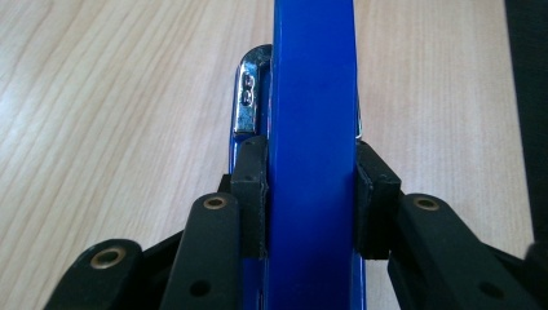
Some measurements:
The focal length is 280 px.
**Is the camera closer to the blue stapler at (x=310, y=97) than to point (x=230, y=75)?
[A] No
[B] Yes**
B

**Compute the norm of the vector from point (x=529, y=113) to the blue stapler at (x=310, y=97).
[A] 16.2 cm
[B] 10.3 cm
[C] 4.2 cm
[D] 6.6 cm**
A

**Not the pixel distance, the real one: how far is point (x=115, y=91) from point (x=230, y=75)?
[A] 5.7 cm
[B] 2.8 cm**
A

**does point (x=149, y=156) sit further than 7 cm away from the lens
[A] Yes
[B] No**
A

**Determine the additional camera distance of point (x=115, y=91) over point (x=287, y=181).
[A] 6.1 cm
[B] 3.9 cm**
A

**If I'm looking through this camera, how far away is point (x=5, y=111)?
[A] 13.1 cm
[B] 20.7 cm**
A

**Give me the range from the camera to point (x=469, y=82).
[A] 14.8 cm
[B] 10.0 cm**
A

